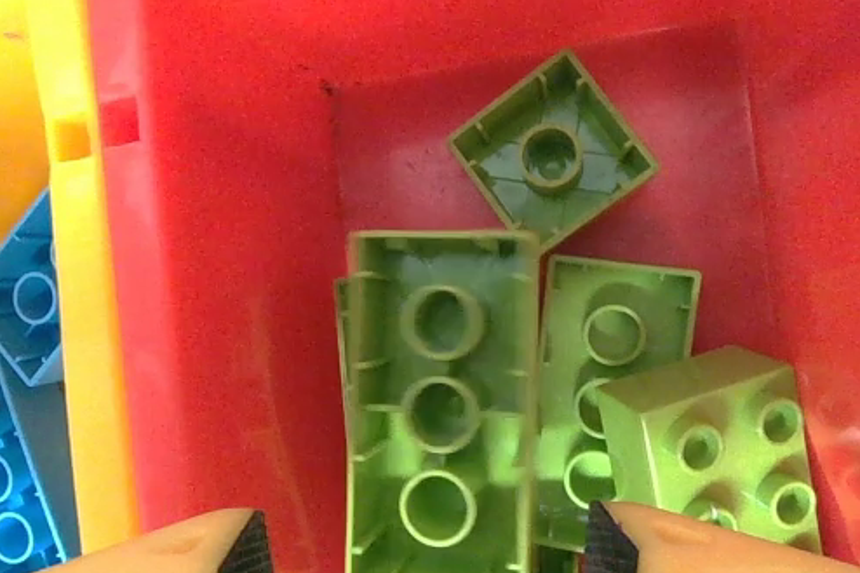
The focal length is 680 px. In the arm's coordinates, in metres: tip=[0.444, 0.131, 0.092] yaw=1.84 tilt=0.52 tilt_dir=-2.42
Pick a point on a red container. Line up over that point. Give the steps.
Red container: at (303, 25)
Where the gripper would land: (467, 477)
Offset right in the picture: about -0.029 m
Offset up in the picture: about 0.085 m
Picture right, in the arm's axes = (cos(yaw), sin(yaw)) = (cos(1.84), sin(1.84)) = (-0.266, 0.964)
Picture up, in the arm's axes = (-sin(yaw), cos(yaw)) = (-0.964, -0.266)
Move = offset right * picture right + offset up * picture up = -0.029 * (-0.266, 0.964) + 0.085 * (-0.964, -0.266) = (-0.074, -0.051) m
New position = tip + move = (0.444, 0.131) + (-0.074, -0.051) = (0.370, 0.080) m
Distance to move = sqrt((-0.074)^2 + (-0.051)^2) = 0.090 m
Already lined up (within 0.02 m)? 0.090 >= 0.02, so no
